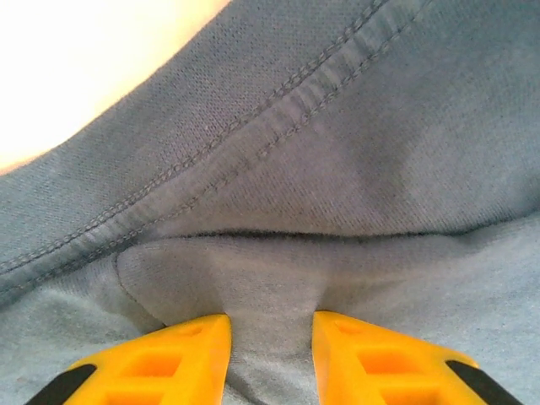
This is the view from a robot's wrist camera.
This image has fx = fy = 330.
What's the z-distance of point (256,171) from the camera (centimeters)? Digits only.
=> 7.4
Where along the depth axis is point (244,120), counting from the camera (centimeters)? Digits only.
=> 6.9
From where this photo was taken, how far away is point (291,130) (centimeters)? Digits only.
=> 7.1
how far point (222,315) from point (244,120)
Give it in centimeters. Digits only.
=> 5.1
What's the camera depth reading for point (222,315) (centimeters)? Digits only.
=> 8.8
